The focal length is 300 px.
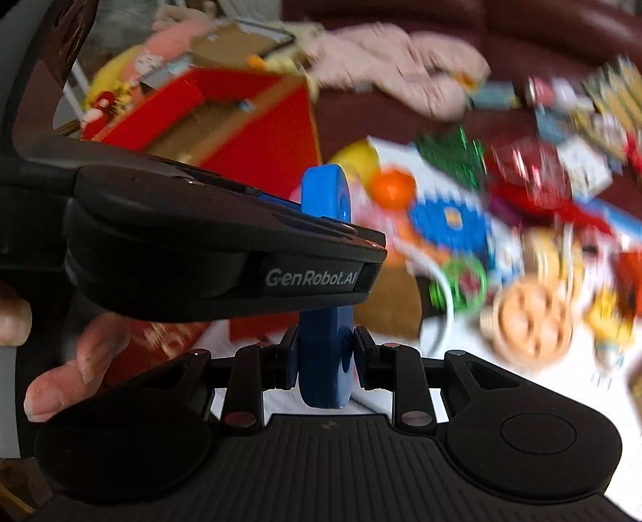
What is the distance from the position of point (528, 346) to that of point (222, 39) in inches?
47.31

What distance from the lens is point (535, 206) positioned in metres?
0.31

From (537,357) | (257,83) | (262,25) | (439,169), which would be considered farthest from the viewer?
(262,25)

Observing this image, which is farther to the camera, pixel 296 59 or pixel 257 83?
pixel 296 59

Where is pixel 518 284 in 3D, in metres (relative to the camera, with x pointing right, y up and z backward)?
(0.223, -0.029, -0.304)

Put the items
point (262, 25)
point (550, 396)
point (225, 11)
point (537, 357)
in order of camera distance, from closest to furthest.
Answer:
point (550, 396) → point (537, 357) → point (262, 25) → point (225, 11)

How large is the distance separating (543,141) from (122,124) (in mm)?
822

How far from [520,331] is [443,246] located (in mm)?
149

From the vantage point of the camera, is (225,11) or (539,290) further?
(225,11)

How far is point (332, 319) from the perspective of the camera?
0.12 m

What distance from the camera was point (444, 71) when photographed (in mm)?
736

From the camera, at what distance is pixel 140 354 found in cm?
30.7

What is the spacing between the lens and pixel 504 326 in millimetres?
280

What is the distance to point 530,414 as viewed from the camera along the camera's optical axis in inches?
1.96

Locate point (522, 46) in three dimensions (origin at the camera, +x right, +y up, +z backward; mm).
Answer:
(600, 661, -607)

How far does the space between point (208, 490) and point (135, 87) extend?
3.654 feet

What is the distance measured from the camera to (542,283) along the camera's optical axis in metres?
0.29

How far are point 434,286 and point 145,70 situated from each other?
1224mm

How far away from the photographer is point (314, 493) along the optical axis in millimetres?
38

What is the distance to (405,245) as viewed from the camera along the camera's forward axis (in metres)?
0.38

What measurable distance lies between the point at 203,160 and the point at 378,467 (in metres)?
0.30

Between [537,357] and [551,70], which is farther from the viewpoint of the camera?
[551,70]

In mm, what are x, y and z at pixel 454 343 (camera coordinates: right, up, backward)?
(147, -97, -320)
